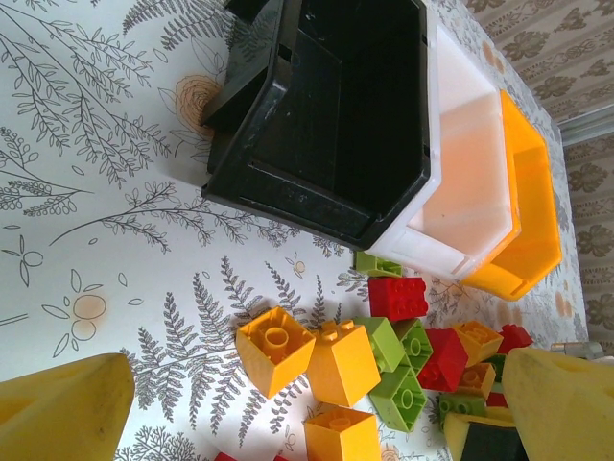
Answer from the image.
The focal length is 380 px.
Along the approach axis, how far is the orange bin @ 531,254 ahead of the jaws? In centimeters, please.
Approximately 27.3 centimeters.
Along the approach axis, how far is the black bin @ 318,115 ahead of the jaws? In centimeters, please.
Approximately 22.7 centimeters.
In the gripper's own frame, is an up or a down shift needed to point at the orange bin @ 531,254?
Down.
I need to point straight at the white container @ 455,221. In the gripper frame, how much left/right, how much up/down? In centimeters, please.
12.7 centimeters to the right, 6.6 centimeters down.
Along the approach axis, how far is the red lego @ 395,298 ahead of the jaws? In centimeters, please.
Approximately 16.2 centimeters.
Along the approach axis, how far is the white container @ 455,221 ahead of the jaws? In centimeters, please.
Approximately 23.6 centimeters.
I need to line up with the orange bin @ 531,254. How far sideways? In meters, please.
0.231 meters to the right.
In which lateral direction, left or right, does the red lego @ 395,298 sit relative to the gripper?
Right.
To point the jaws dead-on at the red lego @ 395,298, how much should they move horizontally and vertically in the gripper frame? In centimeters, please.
6.2 centimeters to the right, 9.7 centimeters down.
